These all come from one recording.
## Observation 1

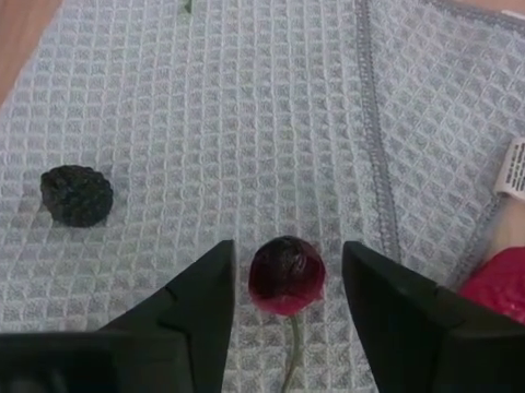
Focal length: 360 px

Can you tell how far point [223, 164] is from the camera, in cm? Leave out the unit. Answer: 13.6
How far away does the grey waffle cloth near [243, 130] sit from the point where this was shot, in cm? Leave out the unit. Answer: 14.0
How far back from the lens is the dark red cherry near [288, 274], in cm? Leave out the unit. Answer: 10.1
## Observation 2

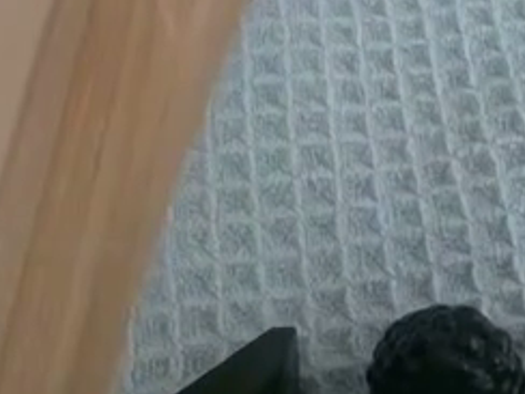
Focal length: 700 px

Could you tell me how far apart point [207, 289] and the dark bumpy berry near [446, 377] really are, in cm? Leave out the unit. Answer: 4.2
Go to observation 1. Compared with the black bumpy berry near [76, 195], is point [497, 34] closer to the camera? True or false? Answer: False.
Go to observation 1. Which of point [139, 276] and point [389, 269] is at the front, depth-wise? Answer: point [389, 269]
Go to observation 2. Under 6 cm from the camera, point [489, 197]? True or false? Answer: False.
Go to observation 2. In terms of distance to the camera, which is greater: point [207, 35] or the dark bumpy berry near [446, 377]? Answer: point [207, 35]
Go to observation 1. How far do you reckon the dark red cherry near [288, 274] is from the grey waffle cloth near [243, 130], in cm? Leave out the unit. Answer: 6.4
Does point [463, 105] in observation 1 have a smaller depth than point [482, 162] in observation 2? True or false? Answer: False.
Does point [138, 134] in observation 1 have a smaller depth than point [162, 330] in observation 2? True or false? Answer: False.
